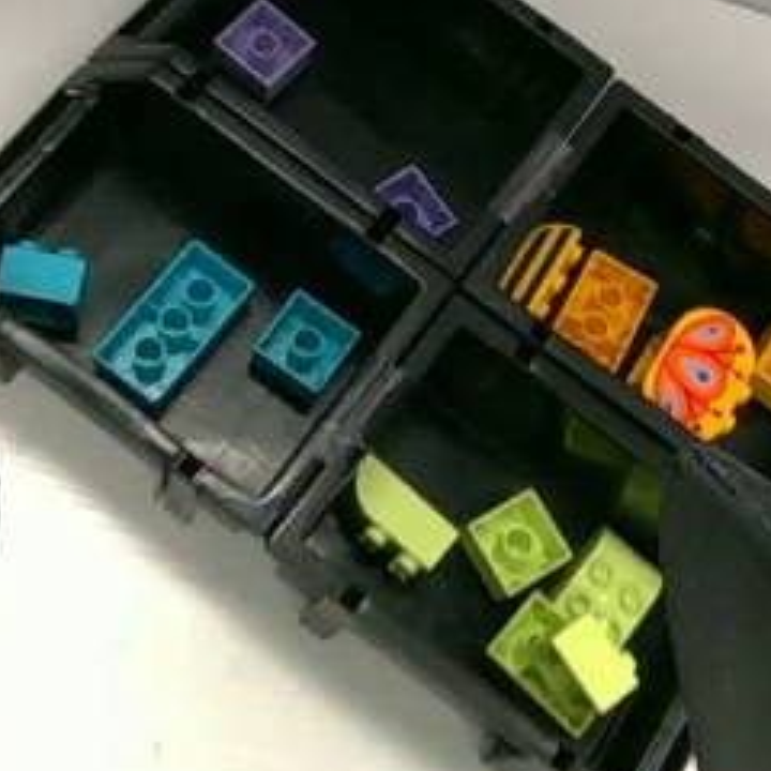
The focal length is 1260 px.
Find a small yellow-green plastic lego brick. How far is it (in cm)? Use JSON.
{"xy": [515, 544], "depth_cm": 49.5}
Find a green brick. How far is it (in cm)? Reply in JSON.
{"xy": [615, 586], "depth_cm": 49.6}
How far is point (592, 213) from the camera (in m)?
0.56
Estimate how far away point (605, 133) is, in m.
0.52
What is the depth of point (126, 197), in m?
0.53
